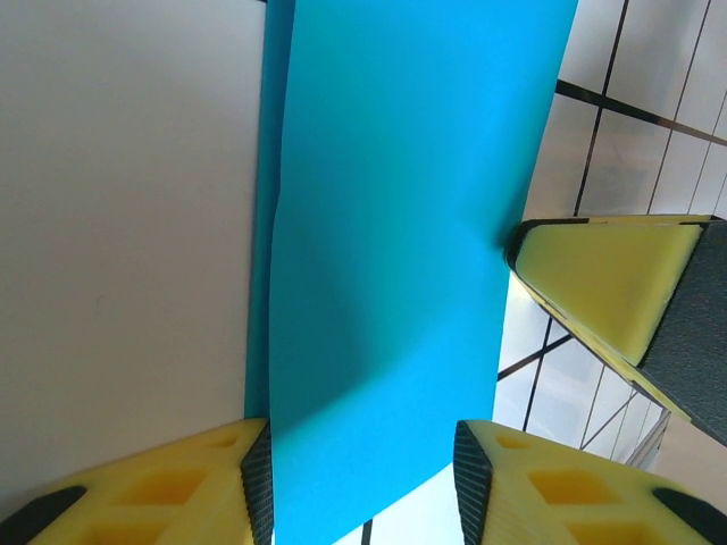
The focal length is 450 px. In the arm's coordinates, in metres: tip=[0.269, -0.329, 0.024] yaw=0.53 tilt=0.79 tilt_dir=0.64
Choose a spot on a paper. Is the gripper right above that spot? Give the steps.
Paper: pixel (398, 250)
Going straight down, the gripper lands at: (330, 412)
Offset right in the picture ≈ 0.021 m
Offset up in the picture ≈ 0.033 m
Picture right, in the arm's axes = (cos(yaw), sin(yaw)) = (cos(0.53), sin(0.53)) = (0.863, 0.506)
Picture up, in the arm's axes = (-sin(yaw), cos(yaw)) = (-0.506, 0.863)
Move = offset right × picture right + offset up × picture up = 0.021 × (0.863, 0.506) + 0.033 × (-0.506, 0.863) = (0.001, 0.039) m
Goal = tip + move = (0.269, -0.329) + (0.001, 0.039) = (0.270, -0.290) m
Distance to move = √(0.001² + 0.039²) = 0.039 m
Lined up (within 0.02 m)? 0.039 ≥ 0.02, so no
